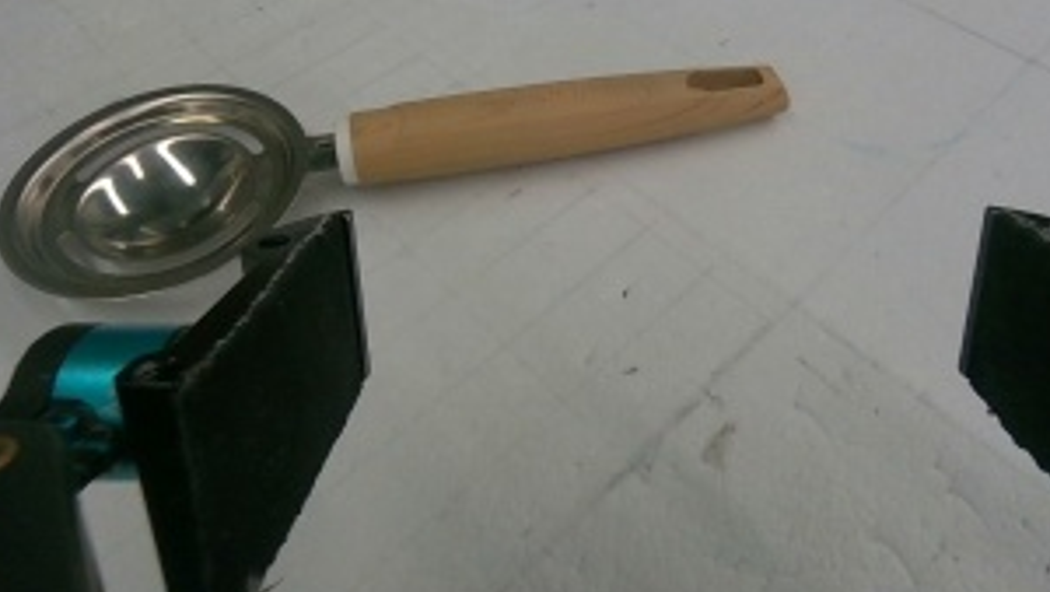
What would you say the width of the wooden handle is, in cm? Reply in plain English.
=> It measures about 2.0 cm.
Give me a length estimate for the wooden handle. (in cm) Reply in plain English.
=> It's about 11.8 cm long.
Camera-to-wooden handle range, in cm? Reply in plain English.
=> Roughly 19.7 cm.
